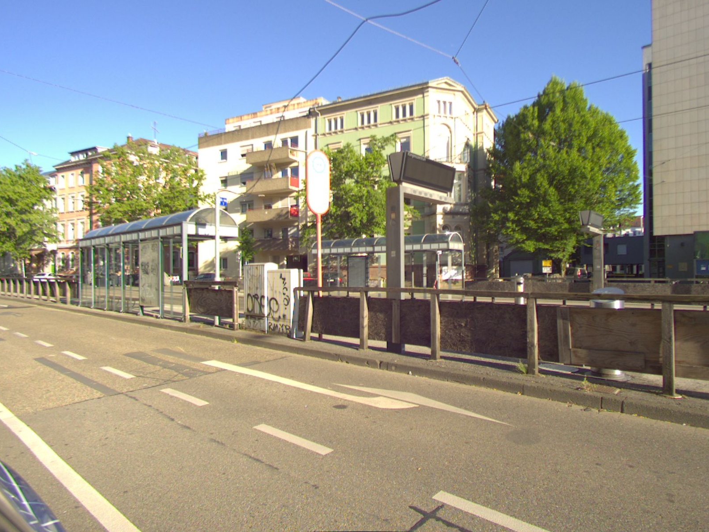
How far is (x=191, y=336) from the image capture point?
9.95 meters

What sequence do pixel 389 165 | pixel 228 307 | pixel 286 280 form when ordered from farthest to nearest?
1. pixel 228 307
2. pixel 286 280
3. pixel 389 165

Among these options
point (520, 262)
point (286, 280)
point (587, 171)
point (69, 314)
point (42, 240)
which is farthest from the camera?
point (42, 240)

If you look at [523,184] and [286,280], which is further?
[523,184]

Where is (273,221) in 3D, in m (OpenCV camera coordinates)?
(-7.47, -3.99, 41.26)

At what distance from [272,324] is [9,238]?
214 ft

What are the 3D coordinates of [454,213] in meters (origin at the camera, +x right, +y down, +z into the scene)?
(7.89, -3.99, 34.45)

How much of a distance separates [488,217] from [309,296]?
26635mm

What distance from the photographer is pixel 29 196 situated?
5454 centimetres

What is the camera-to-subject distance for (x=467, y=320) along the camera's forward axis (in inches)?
241

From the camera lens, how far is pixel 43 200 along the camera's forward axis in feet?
189

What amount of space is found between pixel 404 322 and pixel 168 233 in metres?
8.03

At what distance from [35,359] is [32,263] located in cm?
7011

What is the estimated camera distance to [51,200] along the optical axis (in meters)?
58.3

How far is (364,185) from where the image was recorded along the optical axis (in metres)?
33.0

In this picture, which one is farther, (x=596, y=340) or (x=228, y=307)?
(x=228, y=307)

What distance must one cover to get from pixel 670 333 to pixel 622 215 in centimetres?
3131

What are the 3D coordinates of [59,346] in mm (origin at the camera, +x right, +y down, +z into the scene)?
(-5879, 1560, 8963)

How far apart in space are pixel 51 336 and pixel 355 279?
14.5 metres

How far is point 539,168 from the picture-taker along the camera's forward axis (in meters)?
29.7

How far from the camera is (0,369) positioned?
22.8 ft

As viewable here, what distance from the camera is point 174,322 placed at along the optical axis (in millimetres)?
11692

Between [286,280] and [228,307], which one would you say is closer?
[286,280]
